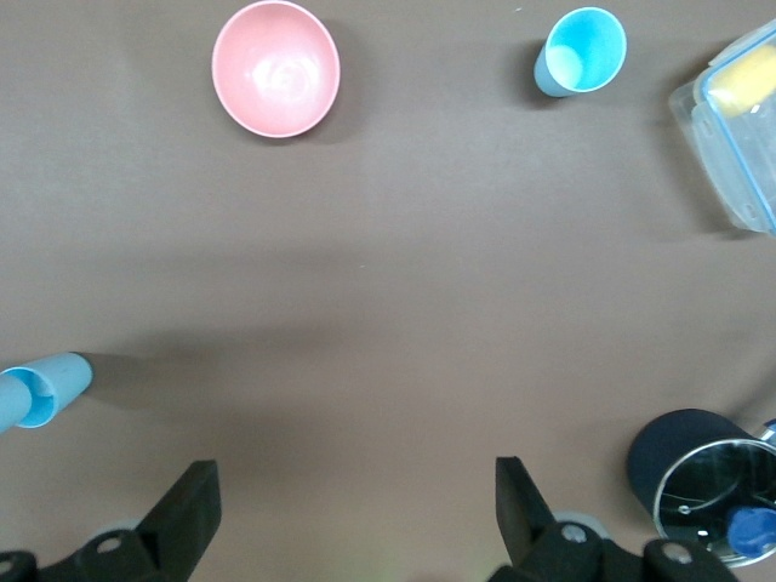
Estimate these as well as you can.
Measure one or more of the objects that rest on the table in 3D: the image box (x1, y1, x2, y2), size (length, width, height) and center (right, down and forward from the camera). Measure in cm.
1. light blue cup: [535, 7, 627, 97], [8.0, 7.7, 6.7], [19.2, -24.6, 48.9] cm

